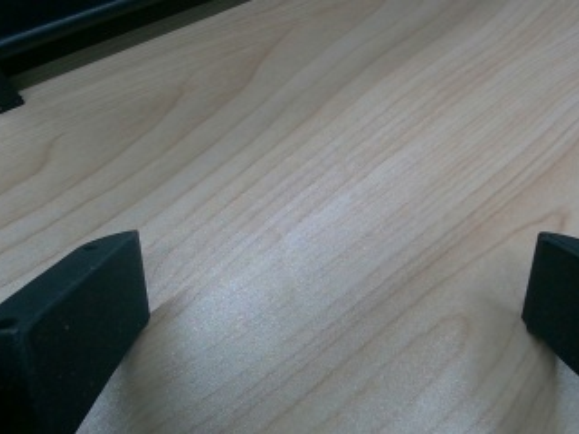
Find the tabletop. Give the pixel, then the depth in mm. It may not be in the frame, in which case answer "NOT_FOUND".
(351, 181), 154mm

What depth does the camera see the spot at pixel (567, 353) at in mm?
84

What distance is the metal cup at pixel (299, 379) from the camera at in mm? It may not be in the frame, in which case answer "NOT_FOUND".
NOT_FOUND

